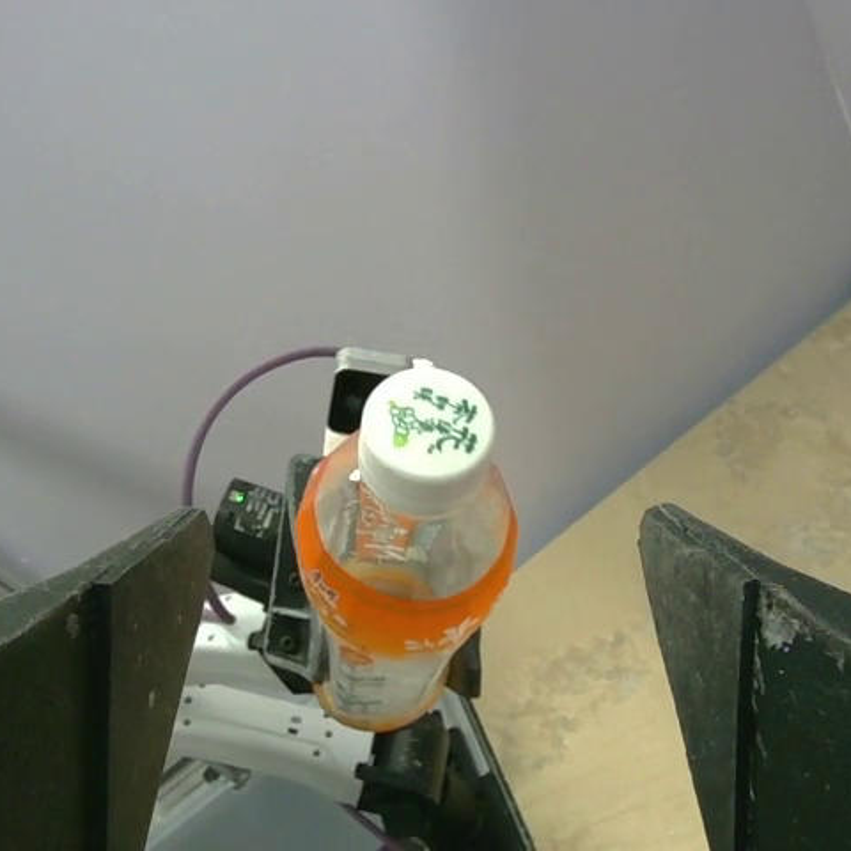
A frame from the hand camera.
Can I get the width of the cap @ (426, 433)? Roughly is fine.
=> ~3 centimeters
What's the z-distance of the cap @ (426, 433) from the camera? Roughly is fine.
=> ~16 centimeters
